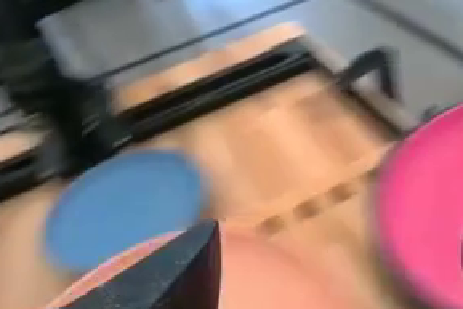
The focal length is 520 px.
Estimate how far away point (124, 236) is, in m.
0.607
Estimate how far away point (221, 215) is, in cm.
61.8
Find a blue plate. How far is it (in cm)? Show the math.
Pixel: (133, 200)
Endpoints: (46, 238), (197, 172)
Size in pixels = √((197 - 46)² + (238 - 172)²) = 165 px
True size ≈ 19.2 cm
Depth = focal length · true size / size in pixels = 520 · 19.2 / 165 = 60.5 cm
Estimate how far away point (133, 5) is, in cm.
327.4
